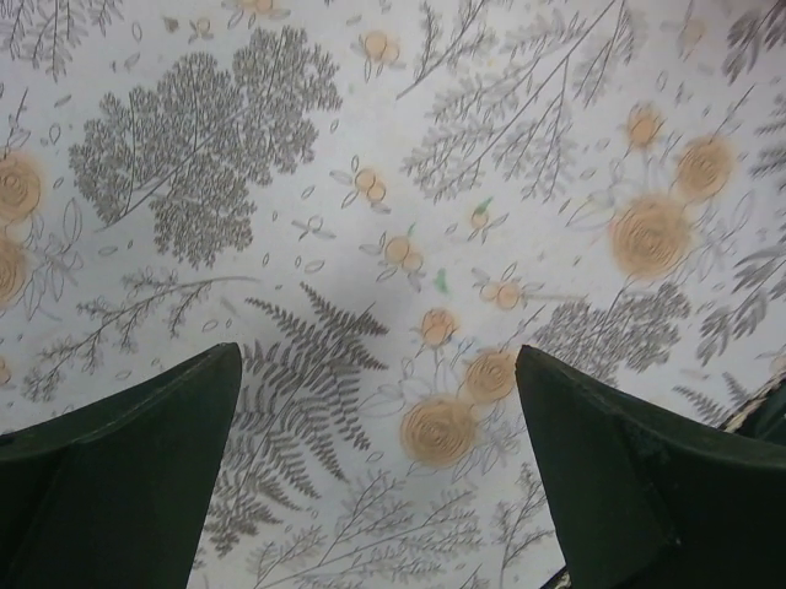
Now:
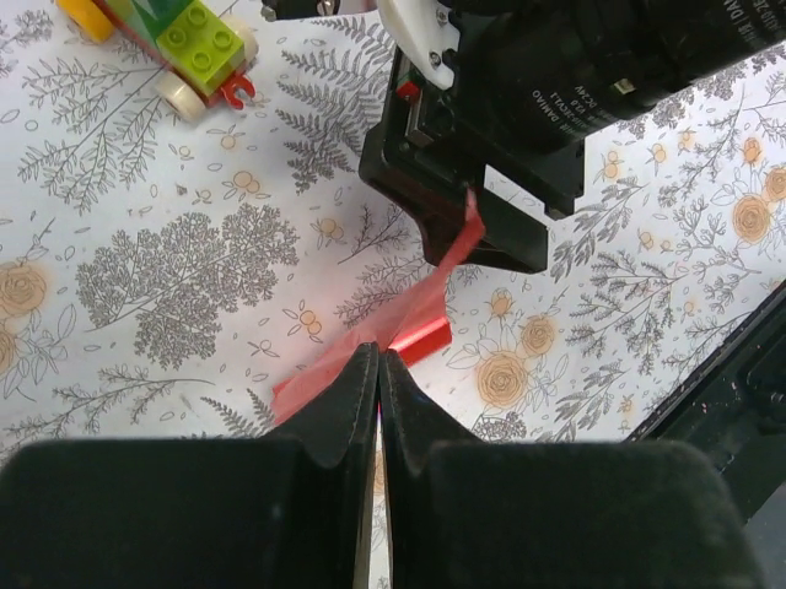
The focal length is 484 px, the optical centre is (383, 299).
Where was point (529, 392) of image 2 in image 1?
[694, 252]
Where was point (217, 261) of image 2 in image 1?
[236, 118]
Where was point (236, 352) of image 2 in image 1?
[279, 237]
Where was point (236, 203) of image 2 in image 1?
[245, 30]
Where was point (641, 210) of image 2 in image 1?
out of view
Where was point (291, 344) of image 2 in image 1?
[348, 218]
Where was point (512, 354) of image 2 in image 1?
[665, 200]
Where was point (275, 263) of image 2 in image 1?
[311, 109]
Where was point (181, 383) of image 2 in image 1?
[218, 284]
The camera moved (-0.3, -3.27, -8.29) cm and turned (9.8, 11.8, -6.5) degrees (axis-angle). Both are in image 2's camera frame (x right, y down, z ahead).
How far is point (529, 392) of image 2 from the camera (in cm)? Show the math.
Same point in image 1: (694, 252)
Lens distortion: small
Corrected for the turn = (694, 252) rotated by (-9.8, -11.8, 6.5) degrees = (567, 362)
Parallax in x = 567 - 529 = 38 px
Pixels from centre = 567 - 383 = 184 px
Depth = (focal length * move right - pixels from centre * move ahead) / parallax = (484 * (-0.3) - 184 * (-8.29)) / 38 = (-145.2 - (-1525.36)) / 38 = 1380.16 / 38 = 36.3 cm
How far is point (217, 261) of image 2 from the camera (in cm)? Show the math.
Same point in image 1: (236, 118)
Lens distortion: small
Corrected for the turn = (236, 118) rotated by (-9.8, -11.8, 6.5) degrees = (148, 175)
Parallax in y = 175 - 261 = -86 px
Pixels from centre = 175 - 299 = -124 px
Depth = (focal length * move down - pixels from centre * move ahead) / parallax = (484 * (-3.27) - (-124) * (-8.29)) / (-86) = (-1582.68 - 1027.96) / (-86) = -2610.64 / (-86) = 30.4 cm
